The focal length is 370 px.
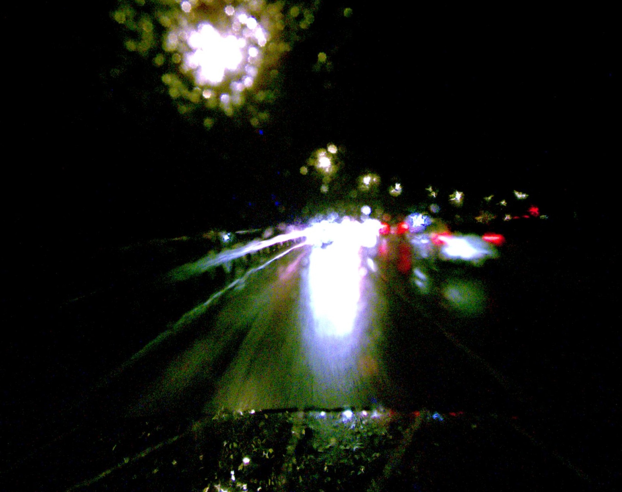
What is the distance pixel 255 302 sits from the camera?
788 cm

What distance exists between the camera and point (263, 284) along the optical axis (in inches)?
387

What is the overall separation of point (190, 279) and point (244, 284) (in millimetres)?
2389

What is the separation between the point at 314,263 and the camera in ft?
47.5

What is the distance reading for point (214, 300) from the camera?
782 centimetres

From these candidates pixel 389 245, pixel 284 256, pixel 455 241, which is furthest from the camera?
pixel 389 245

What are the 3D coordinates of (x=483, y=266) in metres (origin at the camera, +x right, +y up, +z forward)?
(4.22, -0.49, 9.13)

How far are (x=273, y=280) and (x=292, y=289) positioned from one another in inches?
56.7

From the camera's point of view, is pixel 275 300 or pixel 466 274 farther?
pixel 466 274

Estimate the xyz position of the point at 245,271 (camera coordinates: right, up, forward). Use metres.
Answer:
(-2.13, -0.83, 12.00)

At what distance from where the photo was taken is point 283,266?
44.9 feet

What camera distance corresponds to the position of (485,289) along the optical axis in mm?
9160

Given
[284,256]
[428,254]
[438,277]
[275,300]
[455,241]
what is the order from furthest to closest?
[284,256]
[428,254]
[438,277]
[455,241]
[275,300]

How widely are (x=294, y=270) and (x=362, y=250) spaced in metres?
7.55

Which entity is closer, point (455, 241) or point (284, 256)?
point (455, 241)

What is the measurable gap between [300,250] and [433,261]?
32.9ft

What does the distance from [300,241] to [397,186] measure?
8034 mm

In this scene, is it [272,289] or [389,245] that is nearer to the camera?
[272,289]

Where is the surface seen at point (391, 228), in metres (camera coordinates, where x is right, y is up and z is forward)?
(4.89, 1.08, 22.40)

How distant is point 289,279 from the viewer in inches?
426

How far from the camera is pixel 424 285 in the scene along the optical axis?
9.39m

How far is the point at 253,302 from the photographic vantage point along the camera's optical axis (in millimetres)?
7832

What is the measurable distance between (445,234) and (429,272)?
5.24ft
